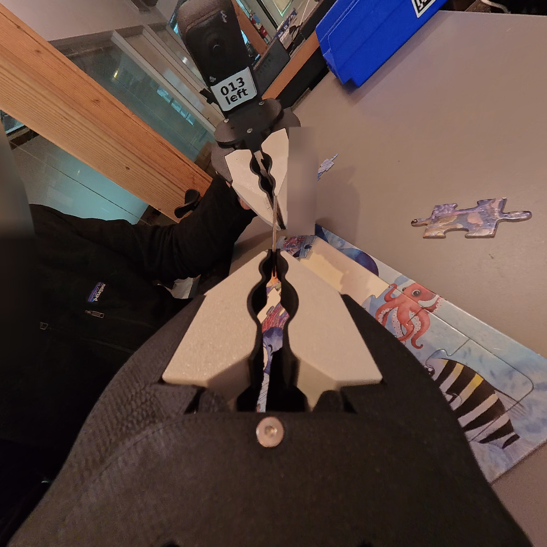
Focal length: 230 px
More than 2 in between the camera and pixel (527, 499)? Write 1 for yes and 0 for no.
1
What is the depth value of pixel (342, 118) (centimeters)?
44.0 cm.
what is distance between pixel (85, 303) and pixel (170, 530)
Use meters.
0.434 m.
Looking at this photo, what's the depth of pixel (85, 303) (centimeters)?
36.6 cm.
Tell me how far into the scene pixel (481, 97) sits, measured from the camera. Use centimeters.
23.1 cm.
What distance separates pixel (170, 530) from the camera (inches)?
1.5 in.
